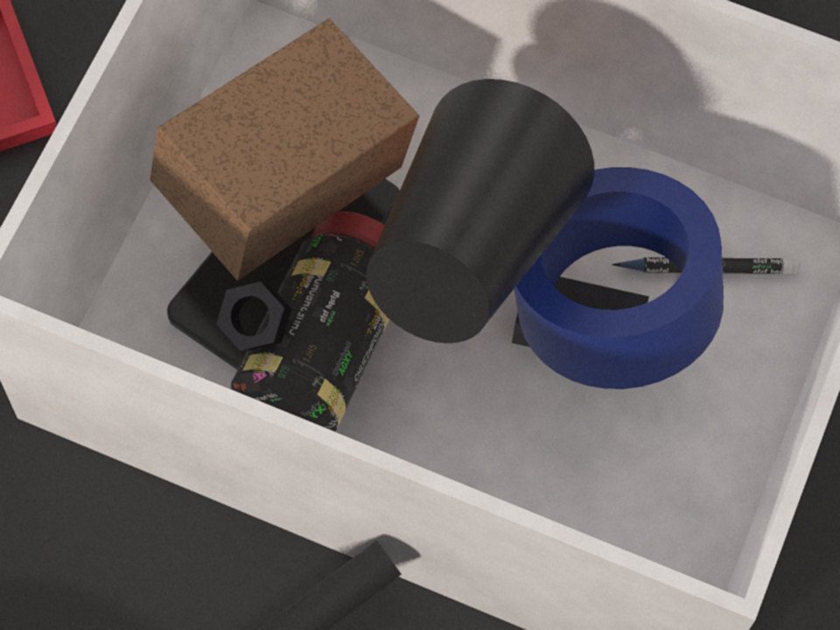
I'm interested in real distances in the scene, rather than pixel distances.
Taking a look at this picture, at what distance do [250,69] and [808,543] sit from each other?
1.291 ft

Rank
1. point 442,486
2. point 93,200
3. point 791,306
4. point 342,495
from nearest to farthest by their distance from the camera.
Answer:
point 442,486 → point 342,495 → point 93,200 → point 791,306

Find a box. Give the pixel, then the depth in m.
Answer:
[282,147], 1.088 m

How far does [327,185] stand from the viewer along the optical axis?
109.5 cm

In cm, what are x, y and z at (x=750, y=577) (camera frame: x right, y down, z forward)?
(15.3, 12.1, 97.3)

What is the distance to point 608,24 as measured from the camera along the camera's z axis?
1.122 meters

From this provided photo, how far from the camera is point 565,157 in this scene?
1032 mm

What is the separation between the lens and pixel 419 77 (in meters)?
1.240

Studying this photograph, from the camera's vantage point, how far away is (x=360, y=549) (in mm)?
1108

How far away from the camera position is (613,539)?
1133 mm

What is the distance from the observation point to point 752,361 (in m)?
1.175

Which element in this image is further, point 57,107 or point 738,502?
point 57,107

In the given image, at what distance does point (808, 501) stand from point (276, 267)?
0.322 meters

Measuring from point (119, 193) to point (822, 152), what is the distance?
0.386m

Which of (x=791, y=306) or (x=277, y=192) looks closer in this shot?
(x=277, y=192)

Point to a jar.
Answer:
[320,325]

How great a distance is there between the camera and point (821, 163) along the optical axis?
1160 mm

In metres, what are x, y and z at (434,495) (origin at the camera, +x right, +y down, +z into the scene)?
(0.007, 0.084, 0.975)

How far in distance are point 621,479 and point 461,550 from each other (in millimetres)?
145
